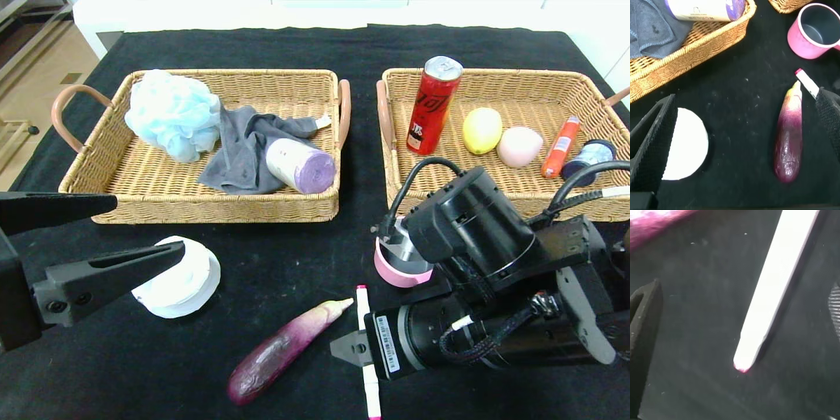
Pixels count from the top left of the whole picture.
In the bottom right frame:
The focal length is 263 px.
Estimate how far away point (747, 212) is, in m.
0.142
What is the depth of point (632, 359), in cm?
8.7
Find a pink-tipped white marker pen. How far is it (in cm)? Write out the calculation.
Location: (780, 270)
Opposite edges: (767, 255), (795, 266)
Size in pixels = sqrt((795 - 767)^2 + (266 - 255)^2) = 30 px
Real size ≈ 1.6 cm
Depth = focal length * real size / size in pixels = 263 * 1.6 / 30 = 14.0 cm
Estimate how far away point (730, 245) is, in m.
0.156
